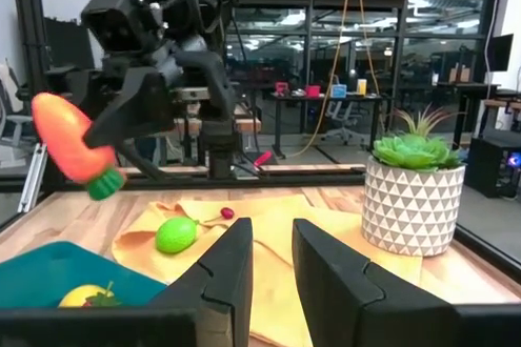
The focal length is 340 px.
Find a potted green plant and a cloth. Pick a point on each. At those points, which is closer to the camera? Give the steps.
Potted green plant: at (414, 166), depth ≈ 45.5 cm
Cloth: at (278, 327), depth ≈ 33.3 cm
Depths: 33.3 < 45.5
Closer: cloth
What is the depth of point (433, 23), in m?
4.45
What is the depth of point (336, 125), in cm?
493.9
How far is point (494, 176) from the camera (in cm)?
320.4
